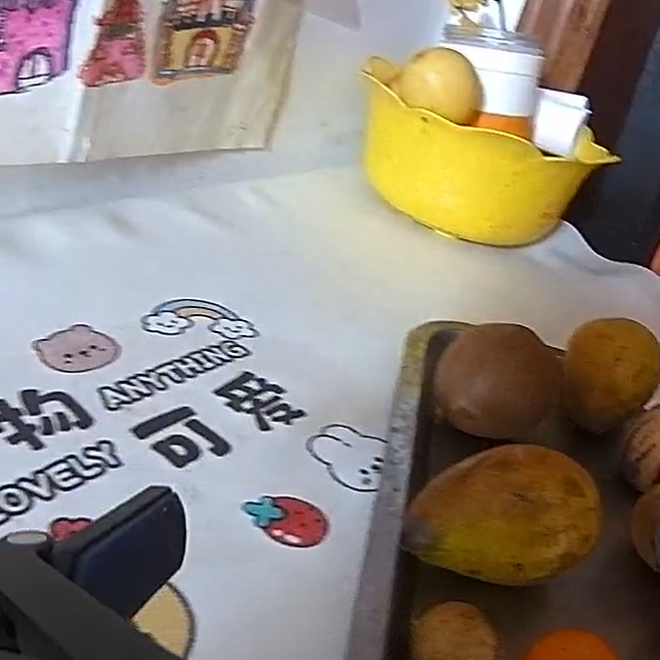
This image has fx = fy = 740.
Which one is more distant from the lens: the yellow-green fruit near 510,516 or the pale yellow fruit near 439,80? -> The pale yellow fruit is further away.
If I'm looking through this camera, how far away is the yellow bowl (millimetres)? -> About 520 millimetres from the camera.
How wide is the yellow-green fruit near 510,516, for grasping purposes (millimetres)? -> 65 millimetres, roughly.
would the pale yellow fruit near 439,80 be more than 20 millimetres across -> Yes.
